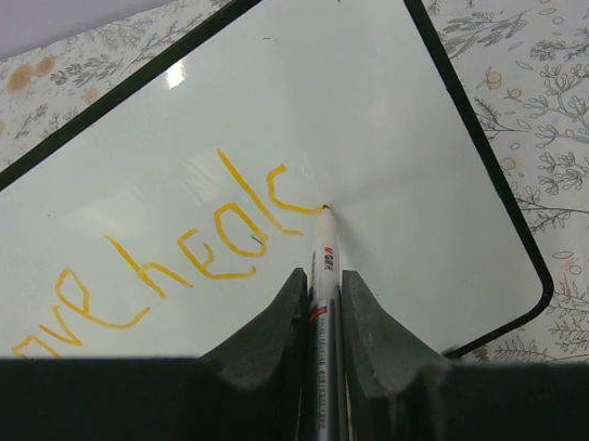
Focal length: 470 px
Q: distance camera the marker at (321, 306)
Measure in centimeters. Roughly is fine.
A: It's roughly 13 cm from the lens.
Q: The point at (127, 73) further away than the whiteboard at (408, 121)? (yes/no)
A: Yes
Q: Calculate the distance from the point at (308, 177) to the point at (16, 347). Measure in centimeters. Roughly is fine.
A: The distance is about 17 cm.
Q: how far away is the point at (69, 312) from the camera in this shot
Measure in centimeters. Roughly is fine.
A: 23 cm or so.
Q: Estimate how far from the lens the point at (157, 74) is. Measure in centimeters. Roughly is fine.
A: Roughly 18 cm from the viewpoint.
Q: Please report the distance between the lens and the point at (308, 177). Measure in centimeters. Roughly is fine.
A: Close to 20 cm.
